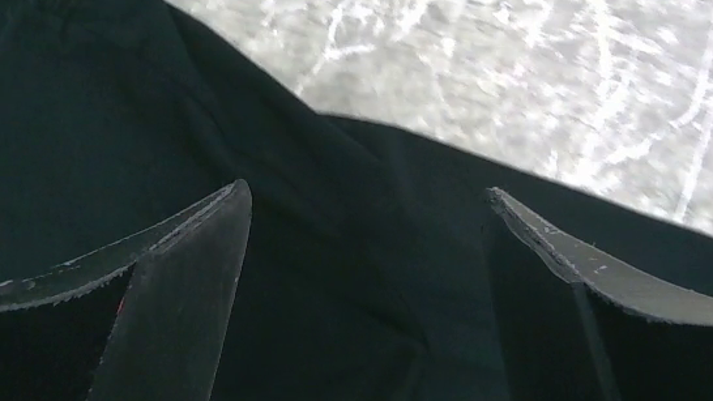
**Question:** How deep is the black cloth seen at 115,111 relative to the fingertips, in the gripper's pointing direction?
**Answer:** ~0.059 meters

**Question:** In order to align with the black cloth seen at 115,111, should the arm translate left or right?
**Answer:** left

